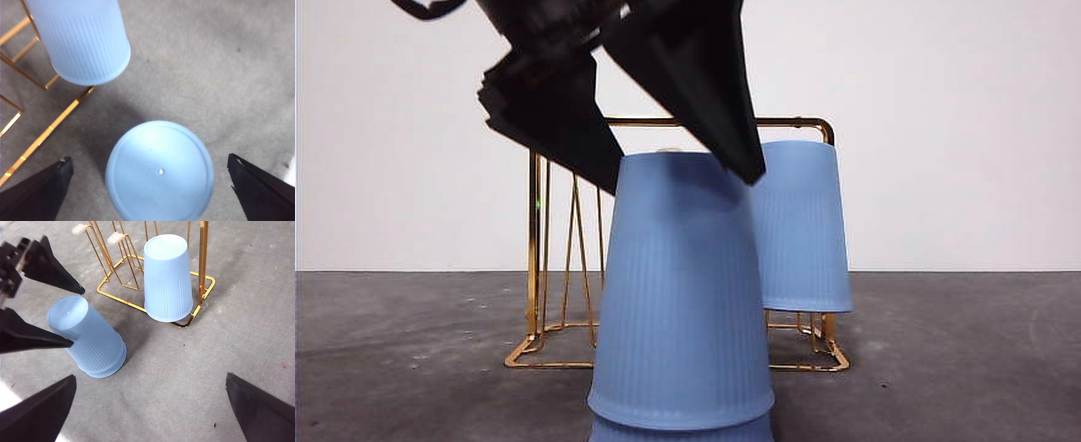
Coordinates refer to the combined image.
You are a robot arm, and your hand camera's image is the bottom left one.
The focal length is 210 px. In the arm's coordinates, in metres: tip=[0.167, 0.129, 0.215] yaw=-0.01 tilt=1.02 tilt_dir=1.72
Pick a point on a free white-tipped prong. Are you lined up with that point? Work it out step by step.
Free white-tipped prong: at (114, 238)
Spot straight below the gripper: (187, 437)
Gap right in the picture ≈ -0.065 m
Gap up in the picture ≈ 0.238 m
Picture right, in the arm's axes = (cos(yaw), sin(yaw)) = (cos(-0.01), sin(-0.01)) = (1.000, -0.010)
Picture up, in the arm's axes = (-sin(yaw), cos(yaw)) = (0.010, 1.000)
Move = gap right × picture right + gap up × picture up = -0.065 × (1.000, -0.010) + 0.238 × (0.010, 1.000) = (-0.063, 0.239) m
New position = tip + move = (0.167, 0.129) + (-0.063, 0.239) = (0.104, 0.368) m
Distance to move = √((-0.063)² + 0.239²) = 0.247 m
Lined up (within 0.02 m)? 0.247 ≥ 0.02, so no
